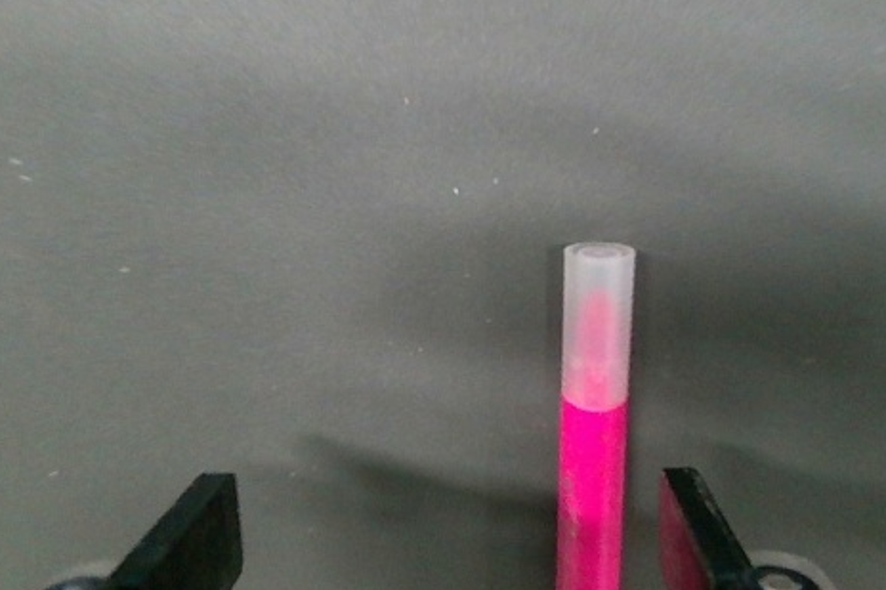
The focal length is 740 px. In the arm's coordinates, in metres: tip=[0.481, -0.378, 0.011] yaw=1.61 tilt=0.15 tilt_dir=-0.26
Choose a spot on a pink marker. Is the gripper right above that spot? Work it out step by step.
Pink marker: pixel (596, 266)
Where the gripper would land: (459, 477)
Gap right in the picture: about 0.032 m
Gap up in the picture: about 0.055 m
Picture right, in the arm's axes = (cos(yaw), sin(yaw)) = (cos(1.61), sin(1.61)) = (-0.039, 0.999)
Picture up, in the arm's axes = (-sin(yaw), cos(yaw)) = (-0.999, -0.039)
Move = gap right * picture right + gap up * picture up = 0.032 * (-0.039, 0.999) + 0.055 * (-0.999, -0.039) = (-0.056, 0.030) m
Target = tip + move = (0.481, -0.378) + (-0.056, 0.030) = (0.425, -0.348) m
Distance to move = sqrt((-0.056)^2 + 0.030^2) = 0.064 m
Lined up (within 0.02 m)? 0.064 >= 0.02, so no
